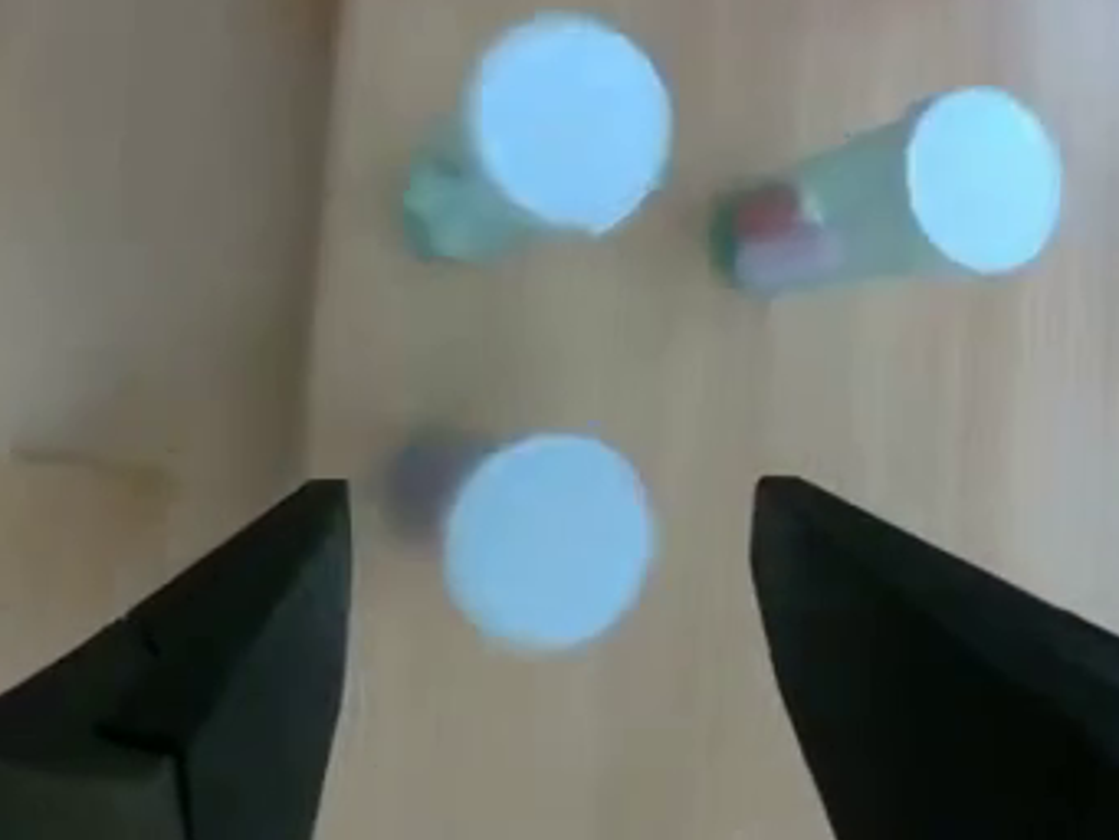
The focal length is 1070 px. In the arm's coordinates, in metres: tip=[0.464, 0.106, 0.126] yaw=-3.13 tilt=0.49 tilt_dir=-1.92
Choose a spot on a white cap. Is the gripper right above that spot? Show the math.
White cap: at (549, 536)
Where the gripper would land: (529, 521)
Offset right in the picture: about 0.003 m
Offset up in the picture: about -0.002 m
Picture right, in the arm's axes = (cos(yaw), sin(yaw)) = (cos(-3.13), sin(-3.13)) = (-1.000, -0.012)
Picture up, in the arm's axes = (-sin(yaw), cos(yaw)) = (0.012, -1.000)
Move = offset right * picture right + offset up * picture up = 0.003 * (-1.000, -0.012) + (-0.002) * (0.012, -1.000) = (-0.003, 0.002) m
Goal = tip + move = (0.464, 0.106) + (-0.003, 0.002) = (0.461, 0.108) m
Distance to move = sqrt((-0.003)^2 + 0.002^2) = 0.004 m
Lined up (within 0.02 m)? 0.004 < 0.02, so yes
